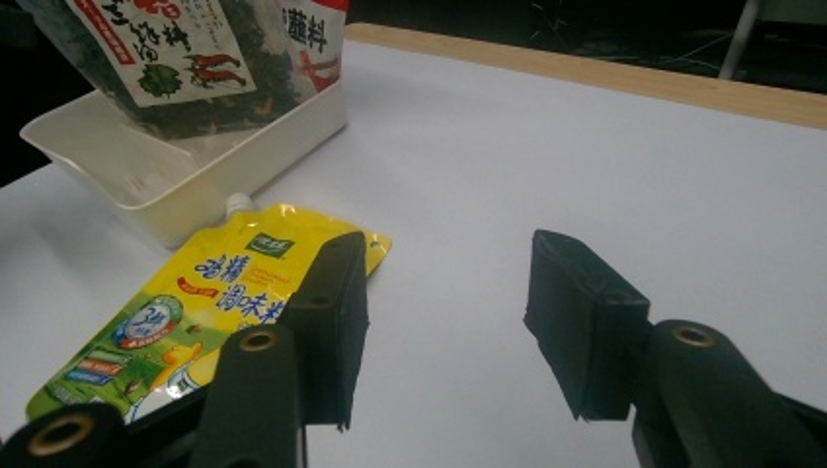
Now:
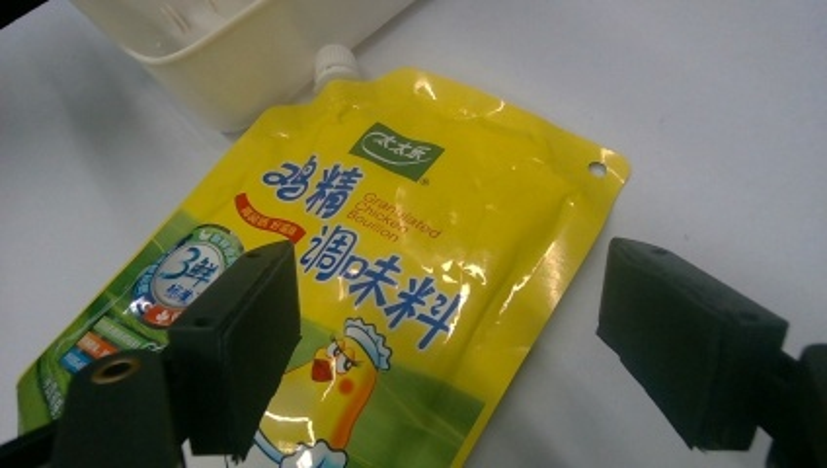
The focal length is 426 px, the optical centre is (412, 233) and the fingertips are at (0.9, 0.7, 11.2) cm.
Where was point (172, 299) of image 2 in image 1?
[139, 335]
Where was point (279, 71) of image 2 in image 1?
[205, 209]
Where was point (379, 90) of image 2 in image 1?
[263, 216]
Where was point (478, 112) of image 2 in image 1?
[316, 223]
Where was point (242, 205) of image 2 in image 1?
[181, 283]
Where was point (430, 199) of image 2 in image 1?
[285, 266]
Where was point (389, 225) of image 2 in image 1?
[263, 280]
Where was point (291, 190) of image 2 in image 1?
[211, 272]
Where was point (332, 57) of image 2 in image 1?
[237, 200]
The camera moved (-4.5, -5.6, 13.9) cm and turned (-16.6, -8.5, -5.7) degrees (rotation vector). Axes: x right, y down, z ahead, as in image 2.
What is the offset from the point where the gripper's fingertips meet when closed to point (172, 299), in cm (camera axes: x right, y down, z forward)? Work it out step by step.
Same point in image 1: (139, 335)
Lens distortion: small
With the camera's turn undone = (139, 335) rotated by (16.6, 8.5, 5.7) degrees = (223, 185)
Disparity in y = 185 − 299 = -114 px
Pixels from centre = 185 − 233 = -48 px
Depth = (focal length × move down − pixels from centre × move ahead) / disparity = (426 × (-5.6) − (-48) × 13.9) / (-114) = (-2385.6 − (-667.2)) / (-114) = -1718.4 / (-114) = 15.1 cm
Right of the camera = (x − centre x) × depth / focal length = (172 − 412) × 15.1 / 426 = -8.5 cm
Down from the camera = (y − centre y) × depth / focal length = (299 − 233) × 15.1 / 426 = 2.3 cm
Offset = (right, down, depth) − fingertips = (-8.5, 2.3, 15.1) − (0.9, 0.7, 11.2) = (-9.4, 1.6, 3.9) cm
Is that point where the fingertips would close? no
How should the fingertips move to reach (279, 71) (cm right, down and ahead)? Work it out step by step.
Same point in image 1: (205, 209)
Lens distortion: small
With the camera's turn undone = (205, 209) rotated by (16.6, 8.5, 5.7) degrees = (277, 67)
Disparity in y = 67 − 71 = -4 px, too small to triangulate
Depth by eye ≈ 18.8 cm
Right of the camera = (x − centre x) × depth / focal length = (279 − 412) × 18.8 / 426 = -5.9 cm
Down from the camera = (y − centre y) × depth / focal length = (71 − 233) × 18.8 / 426 = -7.1 cm
Offset = (right, down, depth) − fingertips = (-5.9, -7.1, 18.8) − (0.9, 0.7, 11.2) = (-6.8, -7.8, 7.6) cm
Is that point where the fingertips would close? no
